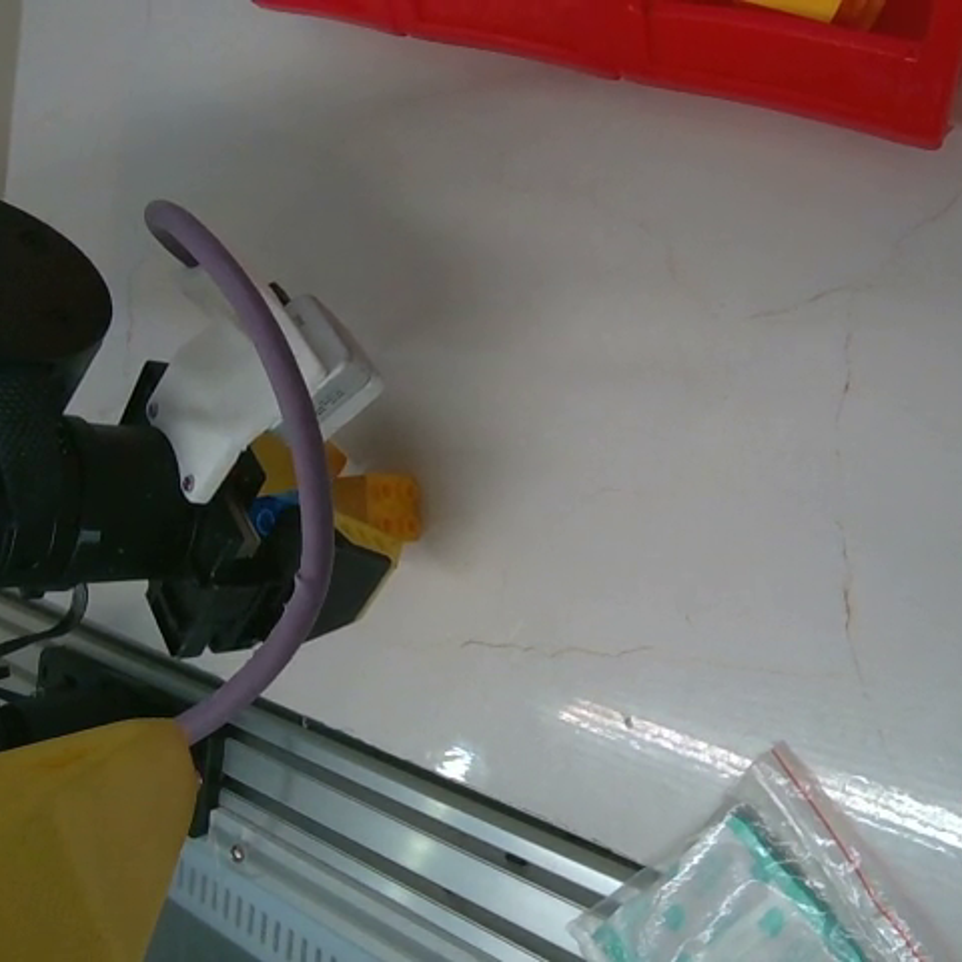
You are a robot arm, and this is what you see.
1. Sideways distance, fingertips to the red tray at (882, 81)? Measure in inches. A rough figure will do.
right: 4
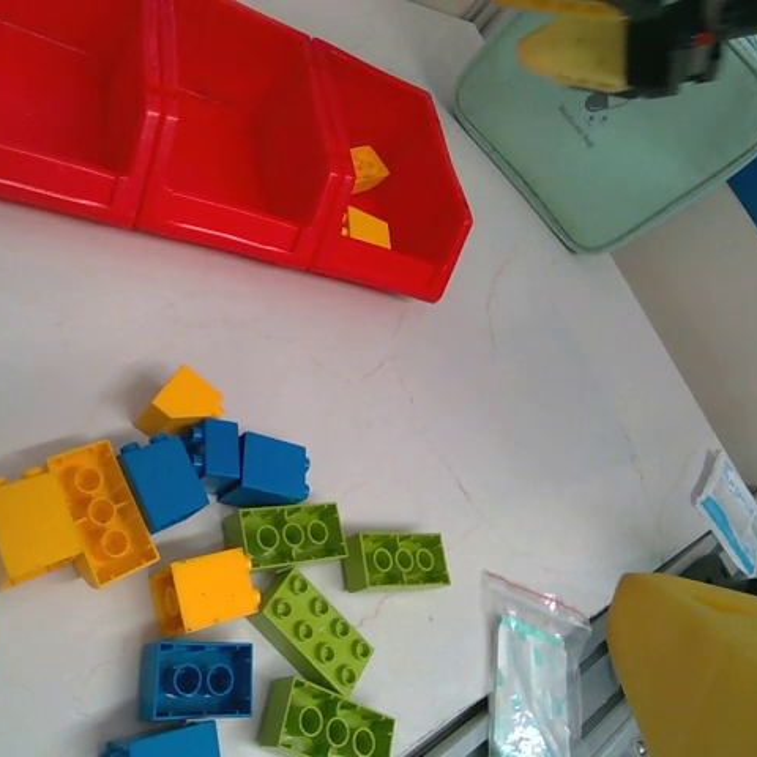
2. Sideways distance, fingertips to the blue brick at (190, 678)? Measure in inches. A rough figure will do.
left: 2
